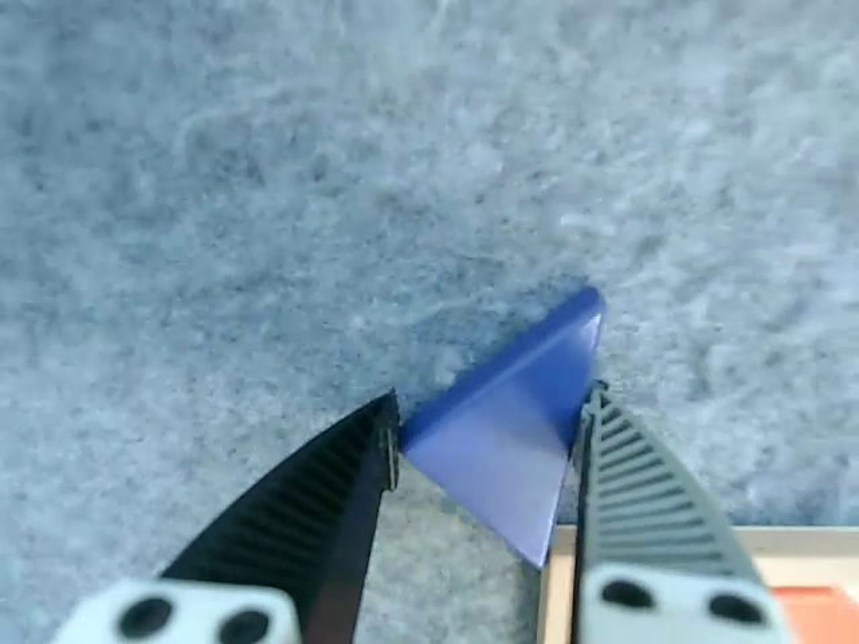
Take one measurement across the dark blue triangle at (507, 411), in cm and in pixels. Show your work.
Actual size: about 2.6 cm
Endpoints: (441, 394), (574, 430)
Size in the image = sqrt((574 - 441)^2 + (430 - 394)^2) = 138 px
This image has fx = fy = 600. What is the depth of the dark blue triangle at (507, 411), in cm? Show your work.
Depth = focal length * actual size / size in the image = 600 * 2.6 / 138 = 11.3 cm
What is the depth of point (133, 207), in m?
0.105
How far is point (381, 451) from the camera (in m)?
0.115
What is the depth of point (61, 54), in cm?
9.4
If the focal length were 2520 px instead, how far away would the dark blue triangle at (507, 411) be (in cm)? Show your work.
Depth = focal length * actual size / size in the image = 2520 * 2.6 / 138 = 47.5 cm
